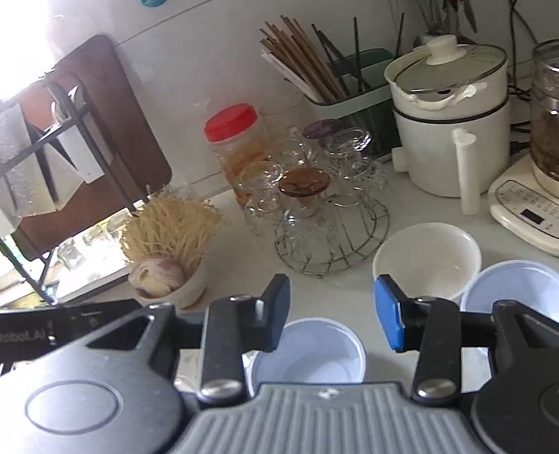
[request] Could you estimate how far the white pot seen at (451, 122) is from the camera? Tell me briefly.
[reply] The camera is 15.7 in from the white pot seen at (451, 122).
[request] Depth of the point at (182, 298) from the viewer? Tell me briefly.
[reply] It's about 18.8 in away.
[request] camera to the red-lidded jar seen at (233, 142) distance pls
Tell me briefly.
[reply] 22.6 in from the camera.
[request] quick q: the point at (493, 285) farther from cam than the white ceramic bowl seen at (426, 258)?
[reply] no
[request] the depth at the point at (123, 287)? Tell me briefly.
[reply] Somewhere near 24.2 in.
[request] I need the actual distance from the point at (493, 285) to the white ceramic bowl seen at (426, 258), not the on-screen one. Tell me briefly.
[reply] Approximately 4.0 in.
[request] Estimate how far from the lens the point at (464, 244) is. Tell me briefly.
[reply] The depth is 14.7 in.
